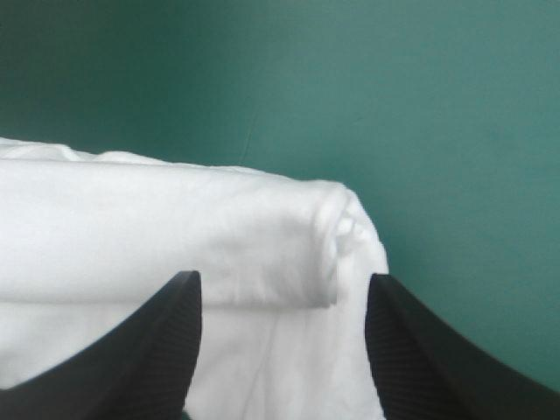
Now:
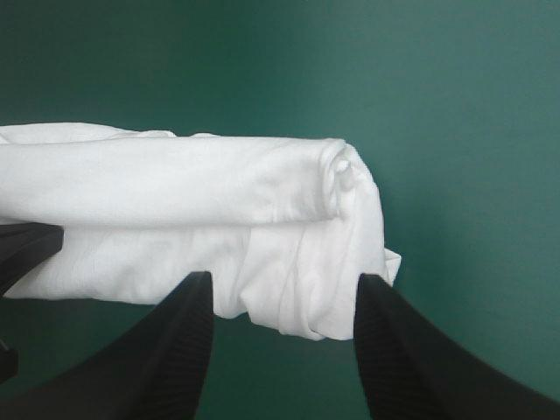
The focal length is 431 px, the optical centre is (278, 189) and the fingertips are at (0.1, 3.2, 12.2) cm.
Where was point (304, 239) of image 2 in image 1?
[280, 324]
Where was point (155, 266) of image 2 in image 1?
[50, 349]
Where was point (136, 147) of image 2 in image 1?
[9, 175]
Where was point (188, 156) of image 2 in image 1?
[98, 195]
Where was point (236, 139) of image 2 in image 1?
[174, 171]
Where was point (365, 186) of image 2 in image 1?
[369, 250]
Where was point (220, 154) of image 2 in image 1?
[150, 195]
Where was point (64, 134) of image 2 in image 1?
out of view
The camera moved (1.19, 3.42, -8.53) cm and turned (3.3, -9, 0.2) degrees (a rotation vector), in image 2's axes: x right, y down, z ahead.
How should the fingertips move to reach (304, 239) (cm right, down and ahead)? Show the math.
In image 1: (280, 324)
Lens distortion: small
Without the rotation = (280, 324) rotated by (-3.3, 9, -0.2) degrees = (350, 354)
Parallax in y = 354 - 239 = 115 px
Pixels from centre = 354 - 189 = 165 px
Depth = (focal length × move down - pixels from centre × move ahead) / parallax = (431 × 3.42 - 165 × (-8.53)) / 115 = (1474.02 - (-1407.45)) / 115 = 2881.47 / 115 = 25.1 cm
Right of the camera = (x - centre x) × depth / focal length = (304 - 278) × 25.1 / 431 = 1.5 cm
Down from the camera = (y - centre y) × depth / focal length = (239 - 189) × 25.1 / 431 = 2.9 cm
From the fingertips = (right, down, depth) - fingertips = (1.5, 2.9, 25.1) - (0.1, 3.2, 12.2) = (1.4, -0.3, 12.9) cm
Would the fingertips close on that exact spot? no
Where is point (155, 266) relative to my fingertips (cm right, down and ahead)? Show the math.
In image 1: (50, 349)
Lens distortion: small
Without the rotation = (50, 349) rotated by (-3.3, 9, -0.2) degrees = (127, 367)
Parallax in y = 367 - 266 = 101 px
Pixels from centre = 367 - 189 = 178 px
Depth = (focal length × move down - pixels from centre × move ahead) / parallax = (431 × 3.42 - 178 × (-8.53)) / 101 = (1474.02 - (-1518.34)) / 101 = 2992.36 / 101 = 29.6 cm
Right of the camera = (x - centre x) × depth / focal length = (155 - 278) × 29.6 / 431 = -8.4 cm
Down from the camera = (y - centre y) × depth / focal length = (266 - 189) × 29.6 / 431 = 5.3 cm
From the fingertips = (right, down, depth) - fingertips = (-8.4, 5.3, 29.6) - (0.1, 3.2, 12.2) = (-8.5, 2.1, 17.4) cm
Would the fingertips close on that exact spot? no
